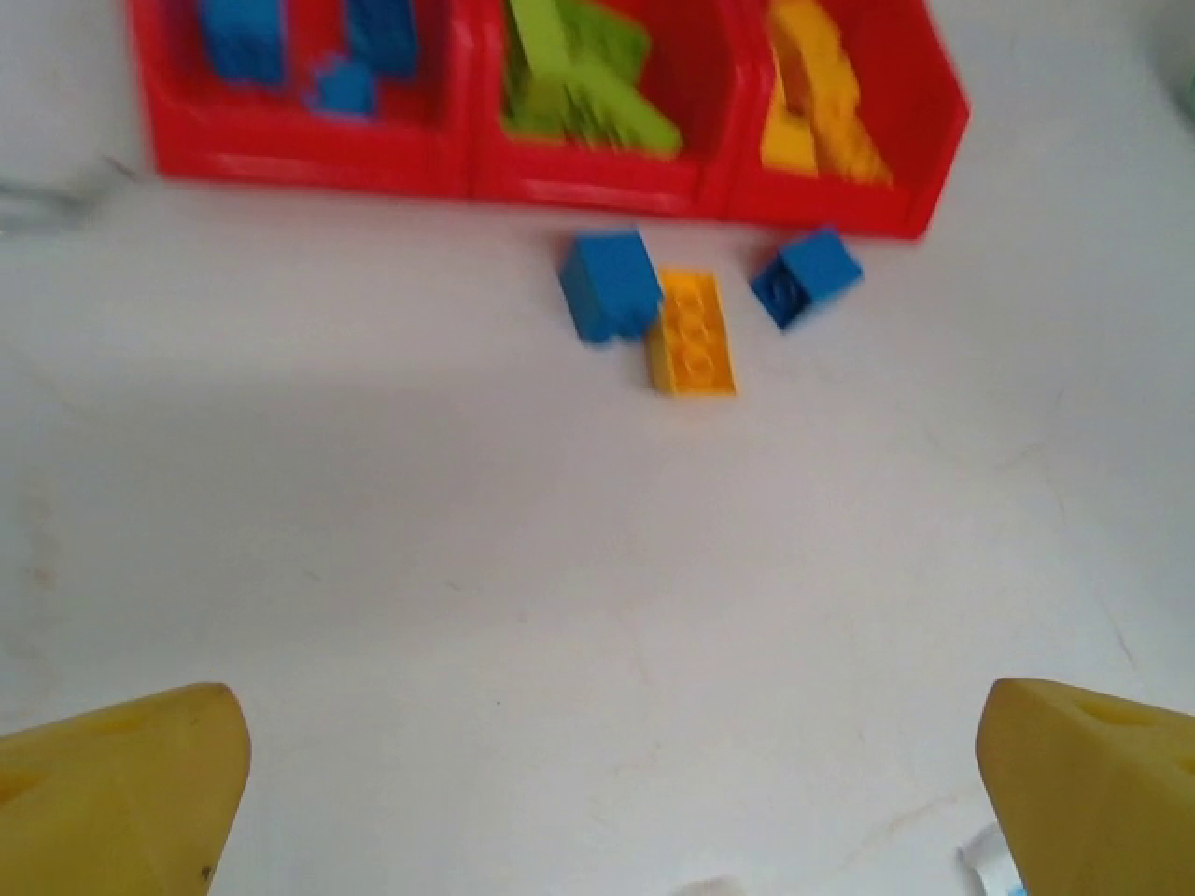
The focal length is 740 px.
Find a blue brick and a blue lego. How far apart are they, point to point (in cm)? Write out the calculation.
Blue brick: at (243, 28), depth ≈ 30.1 cm
Blue lego: at (607, 279), depth ≈ 31.8 cm
Difference across the image ≈ 18.1 cm
Depth difference = 31.8 - 30.1 = 1.7 cm
Distance = √(difference across the image² + depth difference²) = √(18.1² + 1.7²) = 18.2 cm
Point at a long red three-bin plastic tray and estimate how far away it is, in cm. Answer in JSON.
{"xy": [437, 140], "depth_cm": 29.6}
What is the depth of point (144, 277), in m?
0.29
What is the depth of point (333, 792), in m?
0.25
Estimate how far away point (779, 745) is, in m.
0.30
